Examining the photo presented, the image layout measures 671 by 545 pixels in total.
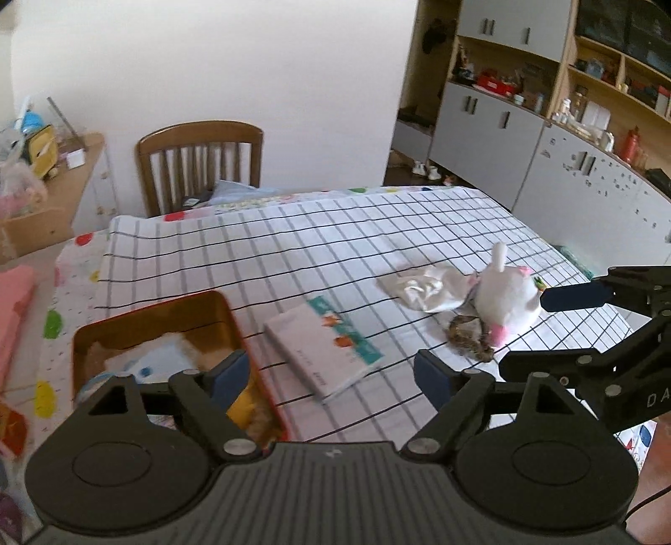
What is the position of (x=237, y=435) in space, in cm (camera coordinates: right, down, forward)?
(-2.2, 3.6, 6.3)

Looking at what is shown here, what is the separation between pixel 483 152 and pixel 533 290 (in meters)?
2.302

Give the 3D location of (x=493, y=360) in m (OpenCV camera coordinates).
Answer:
(0.213, 0.107, 0.368)

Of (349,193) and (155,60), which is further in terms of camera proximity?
(155,60)

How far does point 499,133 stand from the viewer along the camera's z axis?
1982mm

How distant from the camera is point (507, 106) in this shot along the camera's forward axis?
1832 mm

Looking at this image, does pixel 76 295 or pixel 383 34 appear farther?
pixel 383 34

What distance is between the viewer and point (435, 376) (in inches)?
4.45

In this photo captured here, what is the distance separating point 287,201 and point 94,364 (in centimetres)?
44.9

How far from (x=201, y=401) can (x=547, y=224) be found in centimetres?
244.2

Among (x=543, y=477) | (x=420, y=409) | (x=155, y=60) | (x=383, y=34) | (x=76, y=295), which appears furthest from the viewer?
(x=383, y=34)

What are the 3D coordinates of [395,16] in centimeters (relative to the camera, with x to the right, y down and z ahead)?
(27.4, -115.2, 98.9)

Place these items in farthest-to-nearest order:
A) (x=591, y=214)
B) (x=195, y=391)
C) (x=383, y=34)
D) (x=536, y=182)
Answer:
(x=536, y=182) > (x=591, y=214) > (x=383, y=34) > (x=195, y=391)

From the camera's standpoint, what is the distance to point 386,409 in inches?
12.08

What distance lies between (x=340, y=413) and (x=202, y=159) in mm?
1043

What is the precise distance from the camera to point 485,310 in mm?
399

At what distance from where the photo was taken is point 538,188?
1849mm

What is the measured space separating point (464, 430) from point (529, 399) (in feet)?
0.081

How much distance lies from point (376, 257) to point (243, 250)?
0.692 feet

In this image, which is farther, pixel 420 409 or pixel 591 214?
pixel 591 214

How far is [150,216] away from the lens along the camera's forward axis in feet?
3.470

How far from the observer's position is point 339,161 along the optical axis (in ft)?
4.577

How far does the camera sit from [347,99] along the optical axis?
1.201 meters
